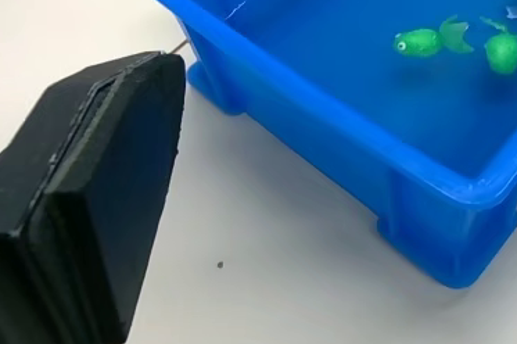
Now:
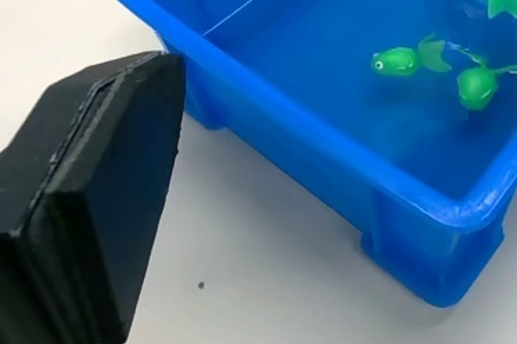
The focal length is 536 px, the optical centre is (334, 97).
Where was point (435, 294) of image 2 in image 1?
[450, 276]
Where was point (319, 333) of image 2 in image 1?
[334, 313]
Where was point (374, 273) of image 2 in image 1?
[389, 256]
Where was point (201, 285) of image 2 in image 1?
[220, 264]
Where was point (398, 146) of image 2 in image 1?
[414, 132]
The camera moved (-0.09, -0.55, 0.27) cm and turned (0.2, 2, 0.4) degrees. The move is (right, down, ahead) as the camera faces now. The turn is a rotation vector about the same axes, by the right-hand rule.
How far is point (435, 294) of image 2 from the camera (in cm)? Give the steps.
In image 1: (450, 276)
Lens distortion: small
With the camera's turn undone = (450, 276) rotated by (-0.2, -2, -0.4) degrees = (432, 276)
Parallax in y = 276 − 294 = -18 px
Pixels from centre = 276 − 97 = 179 px
Depth = (focal length × move down − pixels from centre × move ahead) / parallax = (536 × (-0.55) − 179 × 0.27) / (-18) = (-294.8 − 48.33) / (-18) = -343.13 / (-18) = 19.1 cm
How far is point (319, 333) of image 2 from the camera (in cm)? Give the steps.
In image 1: (334, 313)
Lens distortion: small
With the camera's turn undone = (334, 313) rotated by (-0.2, -2, -0.4) degrees = (317, 315)
Parallax in y = 315 − 333 = -18 px
Pixels from centre = 315 − 97 = 218 px
Depth = (focal length × move down − pixels from centre × move ahead) / parallax = (536 × (-0.55) − 218 × 0.27) / (-18) = (-294.8 − 58.86) / (-18) = -353.66 / (-18) = 19.6 cm
